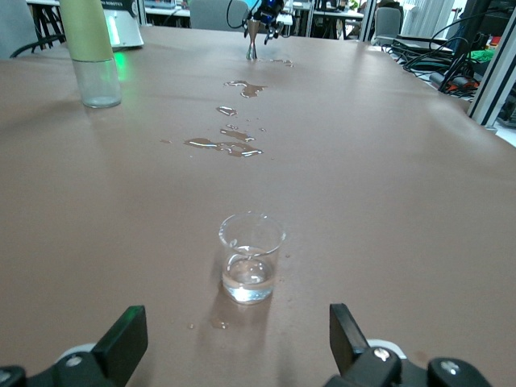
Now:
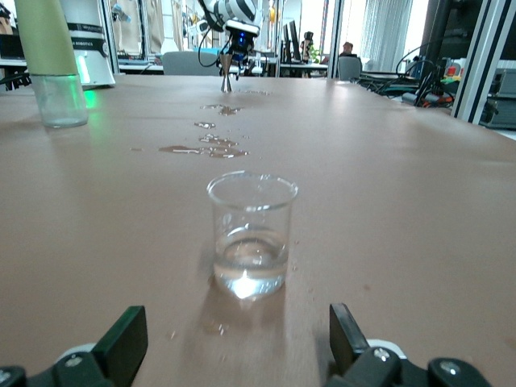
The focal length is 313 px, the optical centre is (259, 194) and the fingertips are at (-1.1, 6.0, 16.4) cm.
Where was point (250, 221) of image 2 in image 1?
[251, 245]
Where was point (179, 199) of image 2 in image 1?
[200, 204]
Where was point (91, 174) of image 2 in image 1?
[128, 170]
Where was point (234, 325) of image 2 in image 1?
[233, 322]
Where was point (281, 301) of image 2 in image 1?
[267, 306]
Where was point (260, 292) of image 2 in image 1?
[254, 299]
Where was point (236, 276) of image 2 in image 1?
[236, 286]
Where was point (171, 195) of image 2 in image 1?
[193, 199]
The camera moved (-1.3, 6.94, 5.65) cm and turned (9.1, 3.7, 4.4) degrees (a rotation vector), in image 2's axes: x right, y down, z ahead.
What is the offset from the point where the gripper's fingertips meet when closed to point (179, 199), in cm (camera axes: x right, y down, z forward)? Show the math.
In image 1: (200, 204)
Lens distortion: small
With the camera's turn undone = (200, 204) rotated by (-9.1, -3.7, -4.4) degrees = (180, 260)
Disparity in y = 260 - 199 = 61 px
Pixels from centre = 260 - 194 = 66 px
Depth = (focal length * move down - pixels from centre * move ahead) / disparity = (313 * 6.94 - 66 * 5.65) / 61 = (2172.22 - 372.9) / 61 = 1799.32 / 61 = 29.5 cm
Right of the camera = (x - centre x) * depth / focal length = (179 - 259) * 29.5 / 313 = -7.5 cm
Down from the camera = (y - centre y) * depth / focal length = (199 - 194) * 29.5 / 313 = 0.5 cm
Offset = (right, down, depth) - fingertips = (-7.5, 0.5, 29.5) - (-1.1, 6.0, 16.4) = (-6.4, -5.5, 13.1) cm
Between the fingers? no
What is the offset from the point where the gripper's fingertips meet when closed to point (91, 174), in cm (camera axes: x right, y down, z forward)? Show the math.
In image 1: (128, 170)
Lens distortion: small
With the camera's turn undone = (128, 170) rotated by (-9.1, -3.7, -4.4) degrees = (104, 231)
Disparity in y = 231 - 174 = 57 px
Pixels from centre = 231 - 194 = 37 px
Depth = (focal length * move down - pixels from centre * move ahead) / disparity = (313 * 6.94 - 37 * 5.65) / 57 = (2172.22 - 209.05) / 57 = 1963.17 / 57 = 34.4 cm
Right of the camera ≈ -18.7 cm
Down from the camera ≈ -2.2 cm
Offset = (right, down, depth) - fingertips = (-18.7, -2.2, 34.4) - (-1.1, 6.0, 16.4) = (-17.6, -8.2, 18.0) cm
Between the fingers? no
